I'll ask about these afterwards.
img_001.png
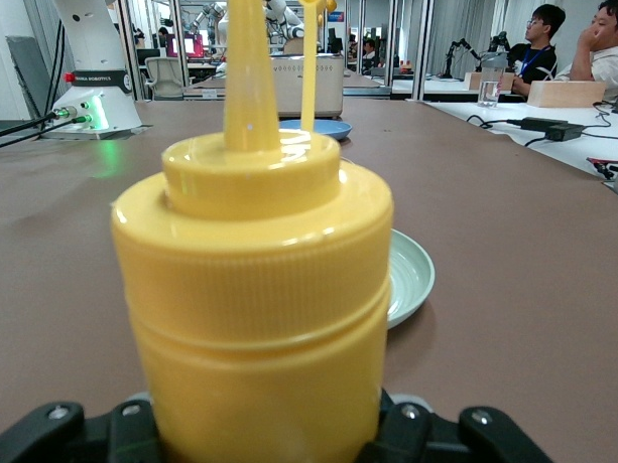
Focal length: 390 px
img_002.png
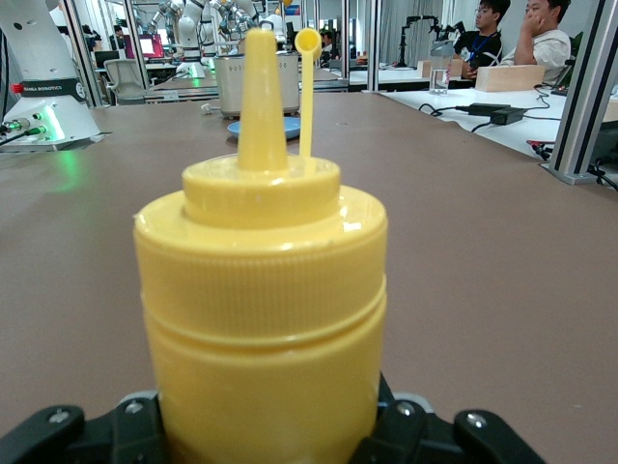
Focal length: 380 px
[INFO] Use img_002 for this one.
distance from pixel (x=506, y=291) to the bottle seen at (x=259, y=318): 12.6 in
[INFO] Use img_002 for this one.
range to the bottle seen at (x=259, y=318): 2.9 in
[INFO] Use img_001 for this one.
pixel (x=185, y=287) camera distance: 2.9 in
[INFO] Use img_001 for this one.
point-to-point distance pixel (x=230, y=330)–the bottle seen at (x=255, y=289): 0.4 in
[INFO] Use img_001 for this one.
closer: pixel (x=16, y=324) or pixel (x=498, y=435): pixel (x=498, y=435)
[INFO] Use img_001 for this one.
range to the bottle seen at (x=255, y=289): 2.9 in
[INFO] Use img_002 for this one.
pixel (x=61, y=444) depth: 3.8 in
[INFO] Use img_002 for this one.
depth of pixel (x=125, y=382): 10.1 in
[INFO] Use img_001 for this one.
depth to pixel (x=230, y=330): 3.0 in
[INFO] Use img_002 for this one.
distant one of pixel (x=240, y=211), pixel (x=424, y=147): pixel (x=424, y=147)
